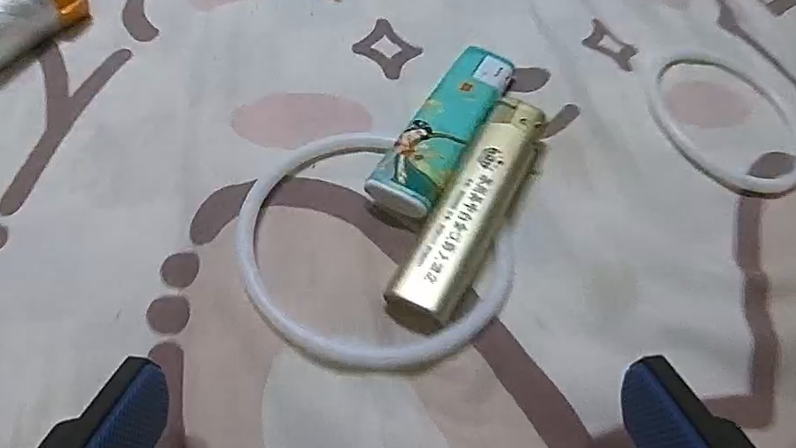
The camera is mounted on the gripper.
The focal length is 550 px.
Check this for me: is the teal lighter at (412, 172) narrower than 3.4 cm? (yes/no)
yes
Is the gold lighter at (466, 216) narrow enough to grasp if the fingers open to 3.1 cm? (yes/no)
yes
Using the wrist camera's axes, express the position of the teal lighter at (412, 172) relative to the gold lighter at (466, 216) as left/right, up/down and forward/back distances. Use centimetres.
1.5 left, 1.3 up, 0.7 forward
